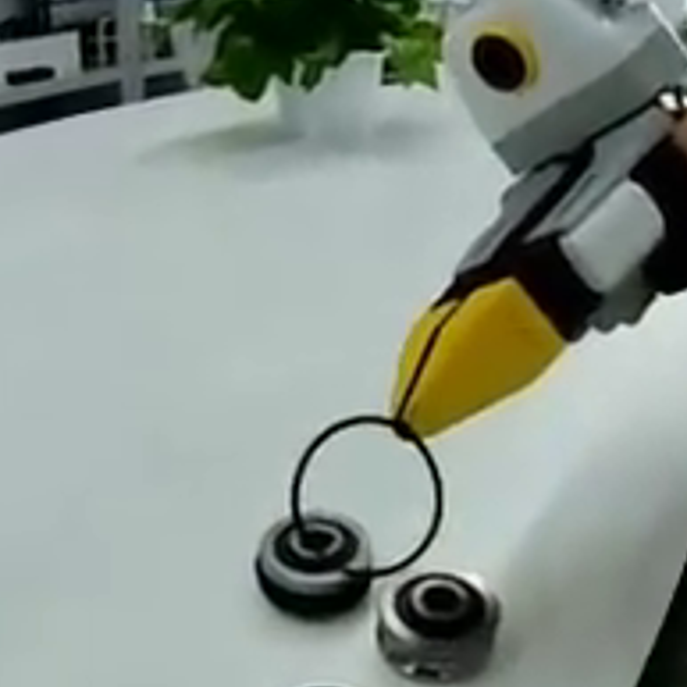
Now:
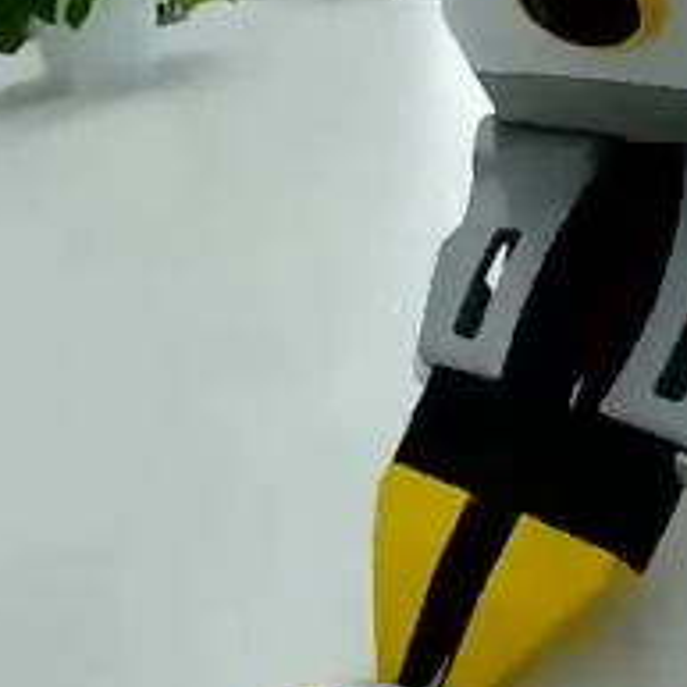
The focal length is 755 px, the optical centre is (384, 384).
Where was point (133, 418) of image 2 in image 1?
[284, 381]
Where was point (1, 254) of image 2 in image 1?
[224, 267]
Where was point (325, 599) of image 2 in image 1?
[353, 485]
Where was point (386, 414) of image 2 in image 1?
hidden
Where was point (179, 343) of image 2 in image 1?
[326, 346]
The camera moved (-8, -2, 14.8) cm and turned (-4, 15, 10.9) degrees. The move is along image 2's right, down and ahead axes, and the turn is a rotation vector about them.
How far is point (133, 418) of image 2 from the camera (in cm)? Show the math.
Match in image 1: (284, 381)
Lens distortion: too large to triangulate
Estimated depth ~ 24.1 cm
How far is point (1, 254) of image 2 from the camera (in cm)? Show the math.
Match in image 1: (224, 267)
Lens distortion: too large to triangulate
Estimated depth ~ 36.6 cm
